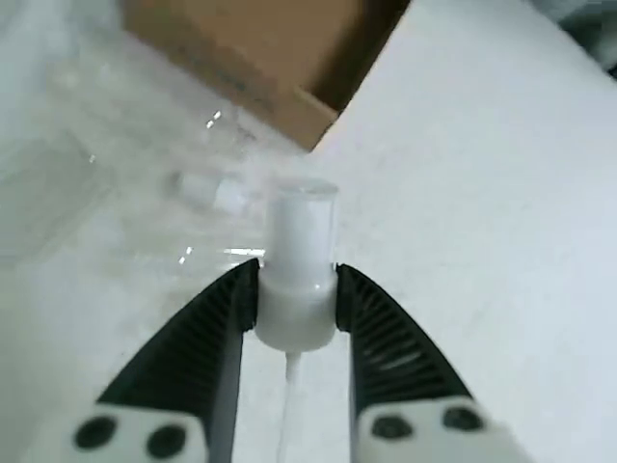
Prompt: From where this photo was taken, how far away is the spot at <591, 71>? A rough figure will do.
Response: Close to 43 cm.

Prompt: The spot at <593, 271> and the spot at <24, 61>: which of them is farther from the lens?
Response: The spot at <593, 271> sits farther back.

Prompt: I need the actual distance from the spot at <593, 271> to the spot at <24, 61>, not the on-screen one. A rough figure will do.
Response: Best guess: 45 cm.

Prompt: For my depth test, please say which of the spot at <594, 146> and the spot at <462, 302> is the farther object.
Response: The spot at <594, 146>, by depth.

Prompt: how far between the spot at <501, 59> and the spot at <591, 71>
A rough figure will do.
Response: 11 cm

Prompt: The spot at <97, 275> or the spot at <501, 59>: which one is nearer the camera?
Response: The spot at <97, 275> is closer to the camera.

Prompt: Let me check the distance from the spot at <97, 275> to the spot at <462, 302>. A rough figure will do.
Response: Approximately 25 cm.

